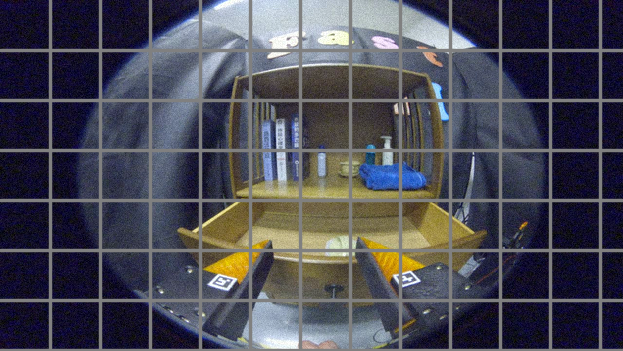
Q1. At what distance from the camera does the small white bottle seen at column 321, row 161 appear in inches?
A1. Roughly 24.7 in.

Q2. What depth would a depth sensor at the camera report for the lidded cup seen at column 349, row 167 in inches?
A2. Roughly 23.7 in.

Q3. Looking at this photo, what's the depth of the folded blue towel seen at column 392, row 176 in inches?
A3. Roughly 15.9 in.

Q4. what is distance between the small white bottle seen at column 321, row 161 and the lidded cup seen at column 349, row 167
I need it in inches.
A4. Roughly 4.5 in.

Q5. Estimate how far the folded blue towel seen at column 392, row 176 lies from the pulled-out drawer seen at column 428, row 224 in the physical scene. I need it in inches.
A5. Roughly 7.4 in.

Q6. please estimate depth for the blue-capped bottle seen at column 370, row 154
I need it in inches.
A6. Roughly 23.4 in.

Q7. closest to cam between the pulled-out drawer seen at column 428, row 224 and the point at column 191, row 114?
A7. The pulled-out drawer seen at column 428, row 224.

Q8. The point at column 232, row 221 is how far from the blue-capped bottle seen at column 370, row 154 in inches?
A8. Roughly 21.5 in.

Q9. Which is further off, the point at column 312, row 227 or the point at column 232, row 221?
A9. The point at column 312, row 227.

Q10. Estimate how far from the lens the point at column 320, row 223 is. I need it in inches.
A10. Roughly 19.0 in.

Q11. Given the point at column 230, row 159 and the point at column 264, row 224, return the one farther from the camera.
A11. The point at column 264, row 224.

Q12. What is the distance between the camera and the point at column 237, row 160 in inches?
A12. Roughly 16.3 in.

